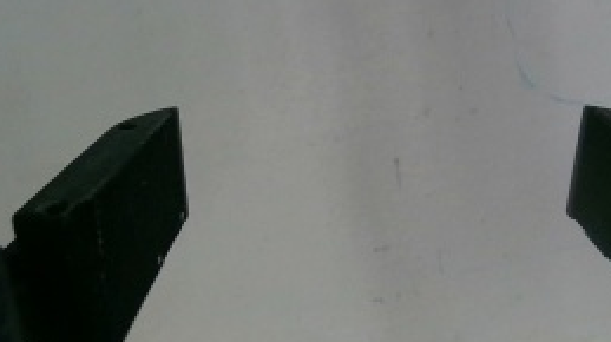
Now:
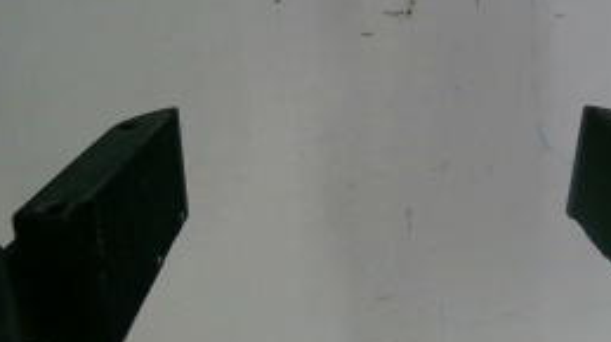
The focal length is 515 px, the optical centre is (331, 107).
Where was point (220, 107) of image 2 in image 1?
[199, 74]
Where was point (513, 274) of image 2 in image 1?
[507, 215]
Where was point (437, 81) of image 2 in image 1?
[411, 28]
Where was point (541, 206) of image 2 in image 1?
[529, 144]
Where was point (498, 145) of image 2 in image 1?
[479, 86]
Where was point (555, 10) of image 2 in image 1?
out of view
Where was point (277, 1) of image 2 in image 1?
out of view
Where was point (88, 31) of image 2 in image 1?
[63, 13]
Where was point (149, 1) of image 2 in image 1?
out of view
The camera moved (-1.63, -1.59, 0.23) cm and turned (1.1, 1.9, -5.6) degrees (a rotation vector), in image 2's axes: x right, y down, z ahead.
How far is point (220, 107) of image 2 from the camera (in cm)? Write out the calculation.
Match in image 1: (199, 74)
Lens distortion: small
Without the rotation = (199, 74) rotated by (-1.1, -1.9, 5.6) degrees = (184, 70)
Shift in y = 70 - 107 = -37 px
Pixels from centre = 70 - 107 = -37 px
Depth = (focal length * move down - pixels from centre * move ahead) / shift = (515 * (-1.59) - (-37) * 0.23) / (-37) = (-818.85 - (-8.51)) / (-37) = -810.34 / (-37) = 21.9 cm
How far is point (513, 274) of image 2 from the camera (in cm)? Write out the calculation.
Match in image 1: (507, 215)
Lens distortion: small
Without the rotation = (507, 215) rotated by (-1.1, -1.9, 5.6) degrees = (477, 240)
Shift in x = 477 - 513 = -36 px
Pixels from centre = 477 - 331 = 146 px
Depth = (focal length * move right - pixels from centre * move ahead) / shift = (515 * (-1.63) - 146 * 0.23) / (-36) = (-839.45 - 33.58) / (-36) = -873.03 / (-36) = 24.3 cm
